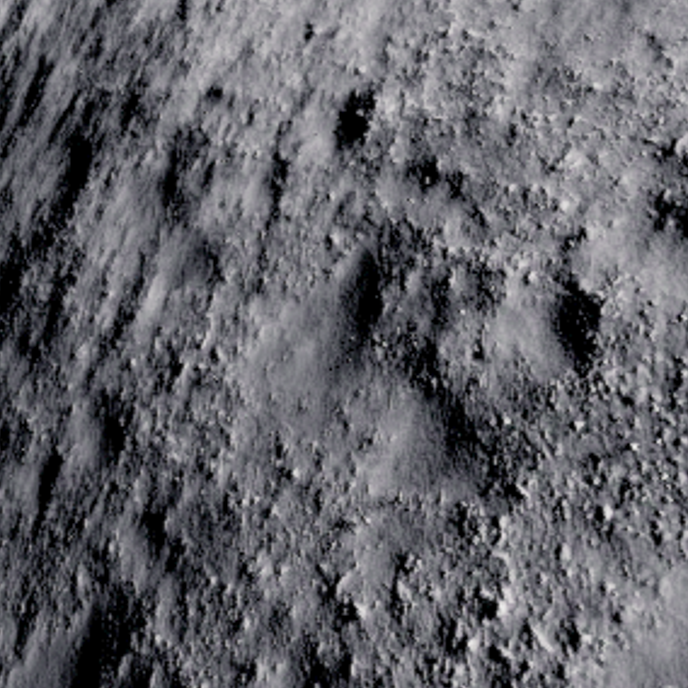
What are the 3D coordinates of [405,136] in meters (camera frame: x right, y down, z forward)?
(0.58, -2.03, 7.65)

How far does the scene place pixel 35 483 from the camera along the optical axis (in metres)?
8.46

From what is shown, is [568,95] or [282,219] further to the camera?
[282,219]

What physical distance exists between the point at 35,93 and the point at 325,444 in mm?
10711

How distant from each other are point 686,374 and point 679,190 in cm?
148

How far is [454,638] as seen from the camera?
16.7 feet

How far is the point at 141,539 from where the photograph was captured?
710cm

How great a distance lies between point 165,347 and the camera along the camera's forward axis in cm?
818

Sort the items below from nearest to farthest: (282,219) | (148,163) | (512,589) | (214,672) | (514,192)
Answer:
1. (512,589)
2. (214,672)
3. (514,192)
4. (282,219)
5. (148,163)

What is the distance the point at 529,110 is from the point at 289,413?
3.41 meters

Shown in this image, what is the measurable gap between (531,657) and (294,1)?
8.64 metres

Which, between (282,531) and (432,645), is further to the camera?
(282,531)

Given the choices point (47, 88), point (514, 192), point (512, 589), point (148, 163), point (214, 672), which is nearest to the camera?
point (512, 589)

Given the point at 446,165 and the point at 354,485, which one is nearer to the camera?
the point at 354,485

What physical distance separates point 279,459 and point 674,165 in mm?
3833

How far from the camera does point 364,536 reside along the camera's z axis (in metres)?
5.80

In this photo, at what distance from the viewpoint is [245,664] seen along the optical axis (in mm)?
5869

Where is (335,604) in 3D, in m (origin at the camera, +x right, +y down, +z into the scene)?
(-0.08, 1.90, 5.67)

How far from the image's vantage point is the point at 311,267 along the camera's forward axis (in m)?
7.51

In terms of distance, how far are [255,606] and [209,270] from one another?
3790 millimetres

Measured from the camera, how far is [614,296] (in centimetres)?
562

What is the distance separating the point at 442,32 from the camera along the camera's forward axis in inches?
322

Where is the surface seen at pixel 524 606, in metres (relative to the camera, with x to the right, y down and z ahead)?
(1.11, 1.65, 4.95)
